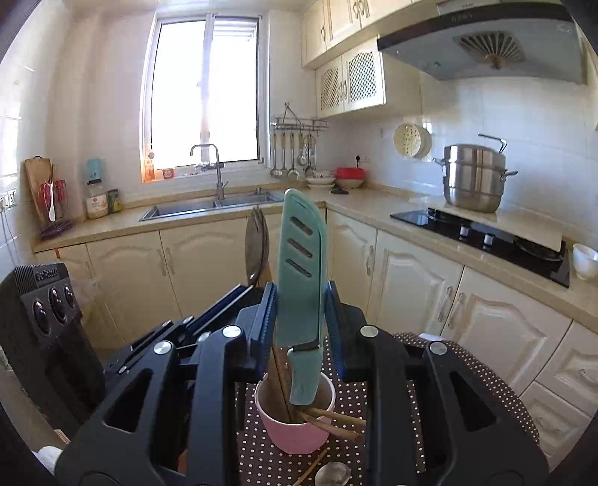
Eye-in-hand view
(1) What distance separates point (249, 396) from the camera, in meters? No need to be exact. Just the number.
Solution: 0.3
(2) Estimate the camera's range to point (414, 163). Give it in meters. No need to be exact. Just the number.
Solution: 1.3
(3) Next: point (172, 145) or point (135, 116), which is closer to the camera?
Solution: point (135, 116)
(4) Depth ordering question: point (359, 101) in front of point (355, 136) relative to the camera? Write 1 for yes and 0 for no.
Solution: 1
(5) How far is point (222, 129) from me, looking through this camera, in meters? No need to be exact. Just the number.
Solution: 1.5
